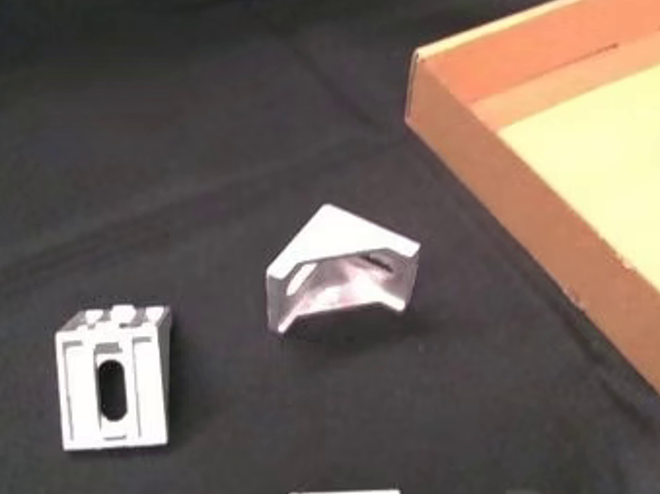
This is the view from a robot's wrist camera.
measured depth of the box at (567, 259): 11.8 in
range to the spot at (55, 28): 15.5 in
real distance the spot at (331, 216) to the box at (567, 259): 3.7 in
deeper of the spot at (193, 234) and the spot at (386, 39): the spot at (386, 39)
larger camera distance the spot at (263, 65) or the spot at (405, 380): the spot at (263, 65)
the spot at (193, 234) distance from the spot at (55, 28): 6.3 in
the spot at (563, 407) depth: 11.0 in
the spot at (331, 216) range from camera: 11.0 in
